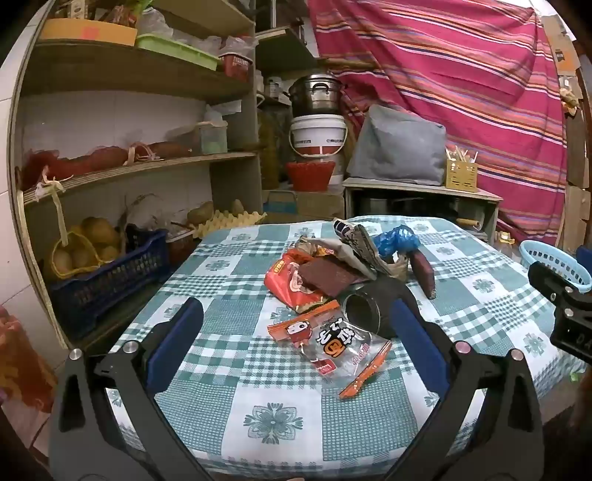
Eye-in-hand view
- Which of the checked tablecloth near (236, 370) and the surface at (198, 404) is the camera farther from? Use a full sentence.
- Looking at the checked tablecloth near (236, 370) and the surface at (198, 404), the one further back is the checked tablecloth near (236, 370).
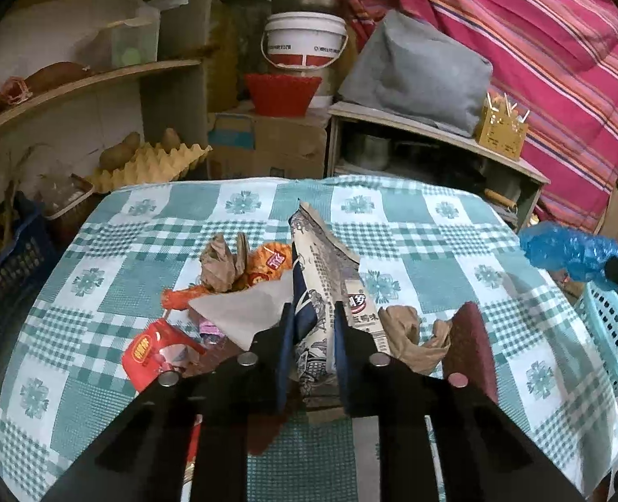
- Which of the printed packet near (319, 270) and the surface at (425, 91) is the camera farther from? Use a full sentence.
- Looking at the printed packet near (319, 270) and the surface at (425, 91), the one further back is the surface at (425, 91).
